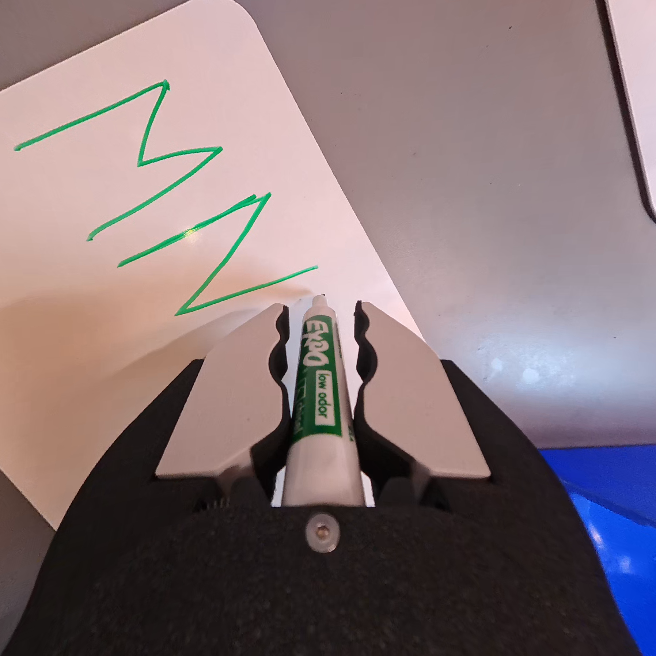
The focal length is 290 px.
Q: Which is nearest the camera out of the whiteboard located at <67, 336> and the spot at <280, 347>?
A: Of the two, the whiteboard located at <67, 336> and the spot at <280, 347>, the one nearest the camera is the spot at <280, 347>.
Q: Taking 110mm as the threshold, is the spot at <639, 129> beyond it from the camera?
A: Yes
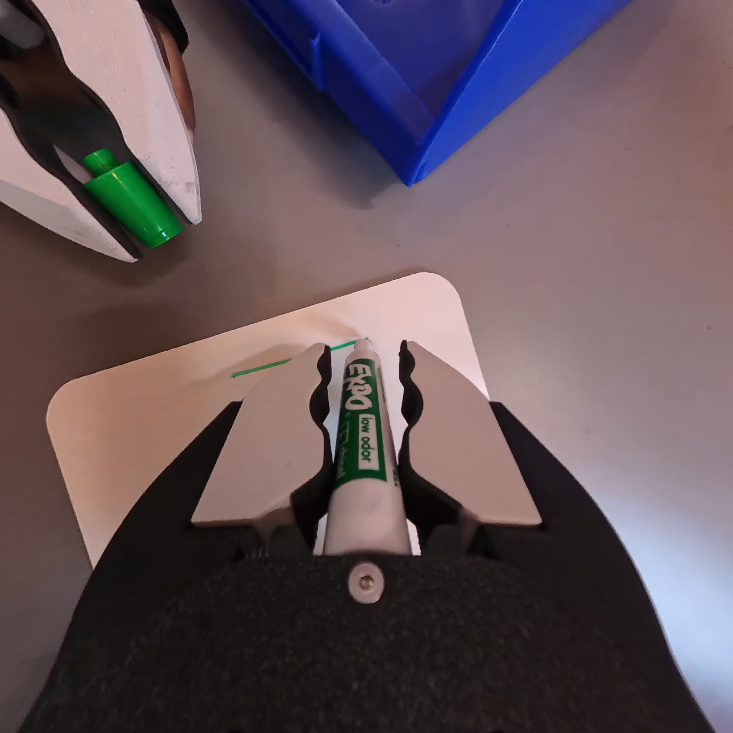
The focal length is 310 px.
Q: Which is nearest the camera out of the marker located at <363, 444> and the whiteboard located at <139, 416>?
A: Of the two, the marker located at <363, 444> and the whiteboard located at <139, 416>, the one nearest the camera is the marker.
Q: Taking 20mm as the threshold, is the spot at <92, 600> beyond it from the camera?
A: Yes
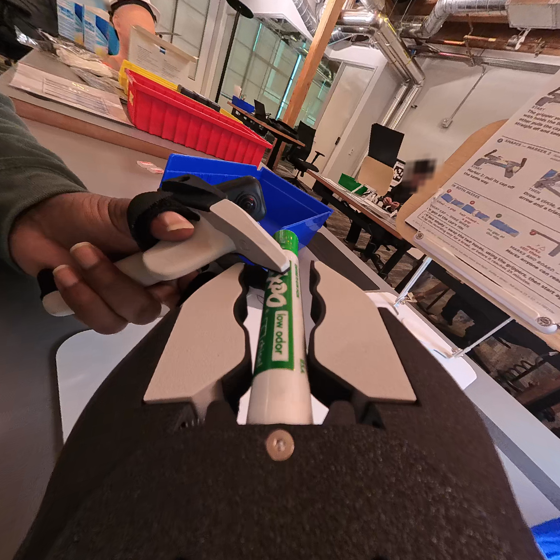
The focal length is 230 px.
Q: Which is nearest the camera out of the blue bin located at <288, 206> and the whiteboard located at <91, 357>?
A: Of the two, the blue bin located at <288, 206> and the whiteboard located at <91, 357>, the one nearest the camera is the whiteboard.
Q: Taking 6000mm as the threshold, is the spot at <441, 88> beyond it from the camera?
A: No
